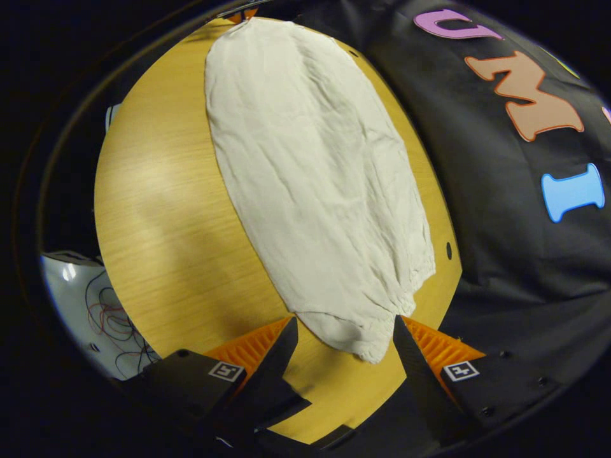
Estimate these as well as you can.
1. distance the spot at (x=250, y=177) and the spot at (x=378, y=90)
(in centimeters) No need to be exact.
55 cm
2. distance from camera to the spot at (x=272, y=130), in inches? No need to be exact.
Depth: 7 in.
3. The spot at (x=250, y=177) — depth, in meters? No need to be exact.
0.15 m.
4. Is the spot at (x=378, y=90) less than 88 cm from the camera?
yes
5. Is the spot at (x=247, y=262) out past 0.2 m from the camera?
no
